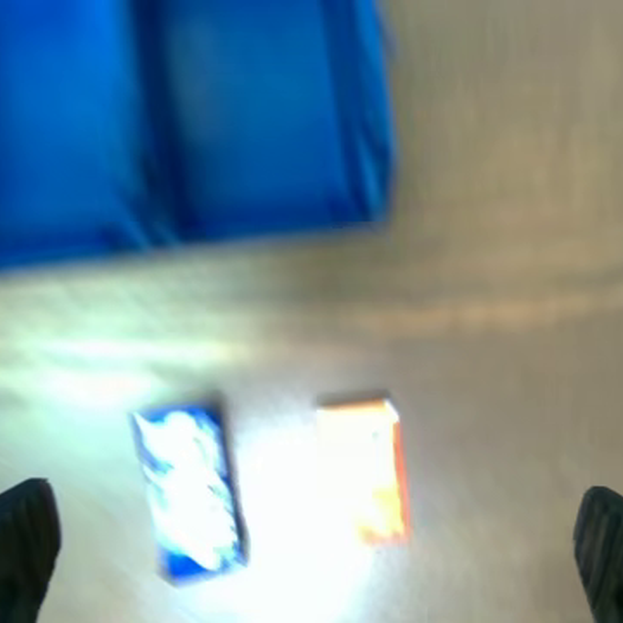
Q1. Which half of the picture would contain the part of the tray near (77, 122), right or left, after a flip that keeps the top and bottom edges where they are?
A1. Right.

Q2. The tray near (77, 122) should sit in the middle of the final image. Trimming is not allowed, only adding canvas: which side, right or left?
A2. Left.

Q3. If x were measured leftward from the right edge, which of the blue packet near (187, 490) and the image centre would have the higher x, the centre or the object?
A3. The object.

